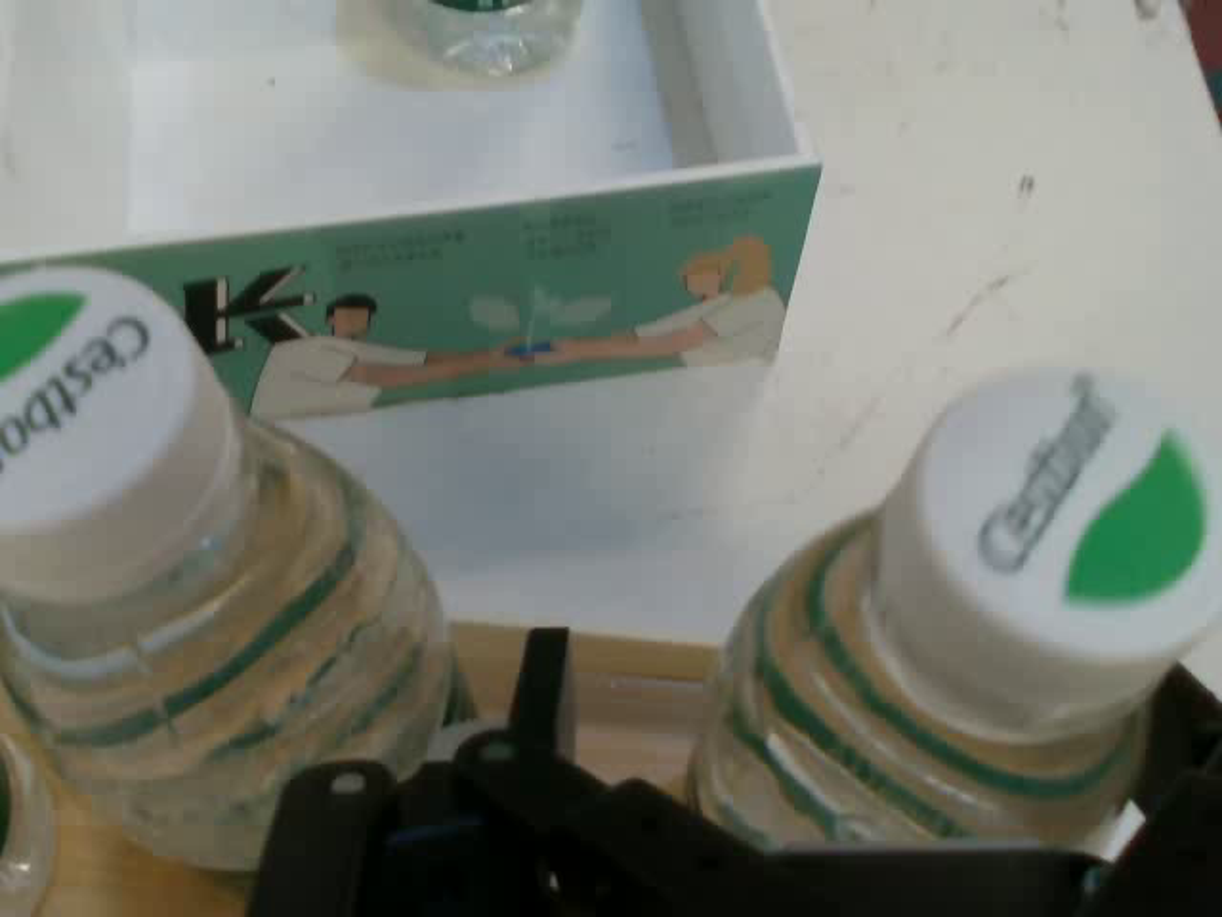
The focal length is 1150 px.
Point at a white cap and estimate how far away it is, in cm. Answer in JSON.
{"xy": [121, 453], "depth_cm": 11.2}
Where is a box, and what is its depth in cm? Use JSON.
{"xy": [375, 228], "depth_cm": 27.2}
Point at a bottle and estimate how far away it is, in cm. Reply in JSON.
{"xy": [222, 625], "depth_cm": 13.7}
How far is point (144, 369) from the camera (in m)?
0.116
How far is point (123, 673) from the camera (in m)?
0.134
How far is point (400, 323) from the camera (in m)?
0.307
